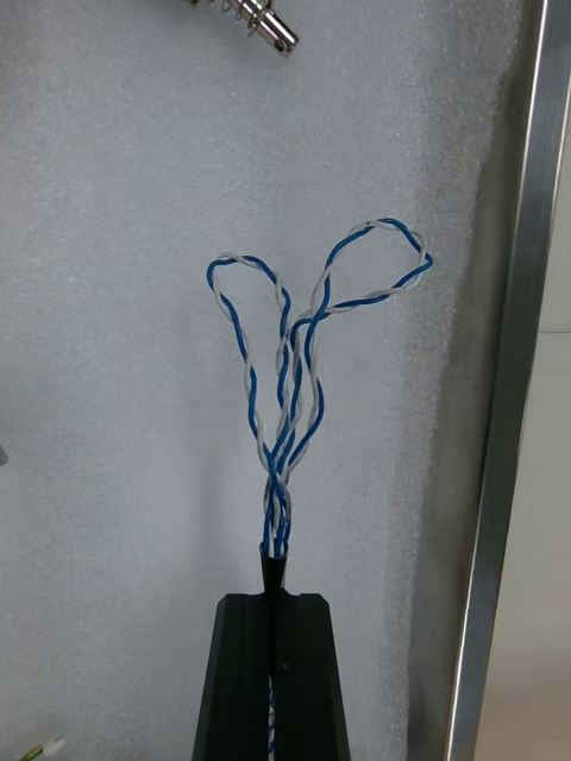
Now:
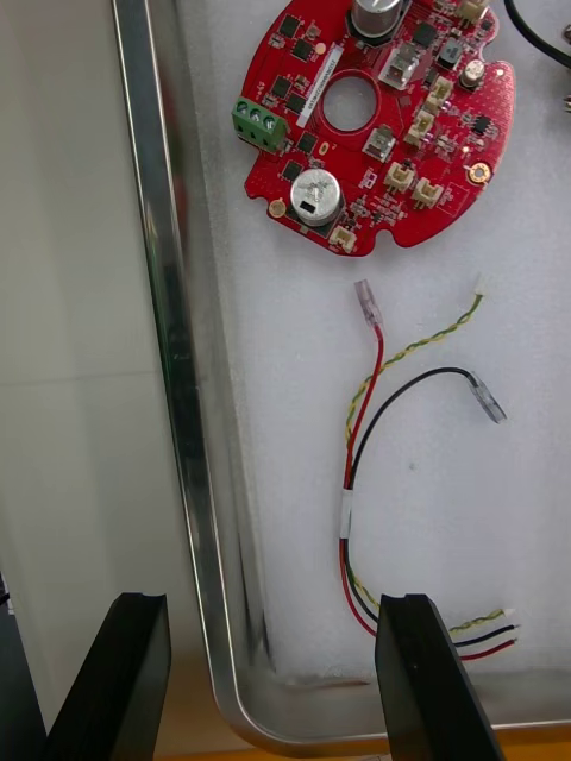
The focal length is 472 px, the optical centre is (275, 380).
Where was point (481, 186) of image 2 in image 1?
out of view
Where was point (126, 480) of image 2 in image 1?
out of view
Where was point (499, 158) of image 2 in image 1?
out of view
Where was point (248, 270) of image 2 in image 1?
out of view
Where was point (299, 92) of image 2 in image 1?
out of view
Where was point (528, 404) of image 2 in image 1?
[66, 444]
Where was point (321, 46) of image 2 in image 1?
out of view
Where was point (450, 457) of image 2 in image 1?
out of view
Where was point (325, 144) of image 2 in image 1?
out of view
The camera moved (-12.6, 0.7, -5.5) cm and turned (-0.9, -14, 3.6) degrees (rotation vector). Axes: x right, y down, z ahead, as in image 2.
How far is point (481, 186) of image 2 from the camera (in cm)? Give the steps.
Same point in image 1: out of view, so can't triangulate
Depth ≈ 15.7 cm
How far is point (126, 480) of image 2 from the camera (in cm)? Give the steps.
Same point in image 1: out of view, so can't triangulate
Depth ≈ 20.4 cm
